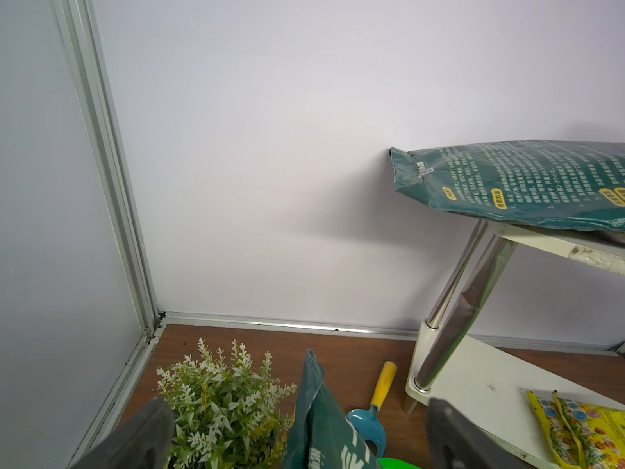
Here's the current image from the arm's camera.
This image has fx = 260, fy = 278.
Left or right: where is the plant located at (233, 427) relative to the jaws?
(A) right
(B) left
(B) left
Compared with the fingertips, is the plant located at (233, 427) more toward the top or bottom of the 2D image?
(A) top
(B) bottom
(B) bottom
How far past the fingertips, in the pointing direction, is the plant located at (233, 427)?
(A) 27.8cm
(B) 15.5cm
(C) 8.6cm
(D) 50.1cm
(C) 8.6cm
